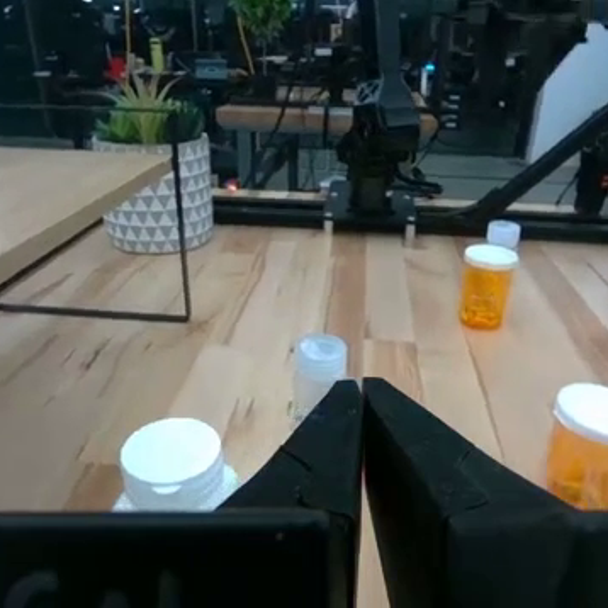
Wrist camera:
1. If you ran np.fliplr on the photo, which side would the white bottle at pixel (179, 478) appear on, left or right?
right
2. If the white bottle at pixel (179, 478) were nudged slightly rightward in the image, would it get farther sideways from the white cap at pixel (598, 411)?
no
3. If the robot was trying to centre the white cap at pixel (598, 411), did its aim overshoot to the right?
no
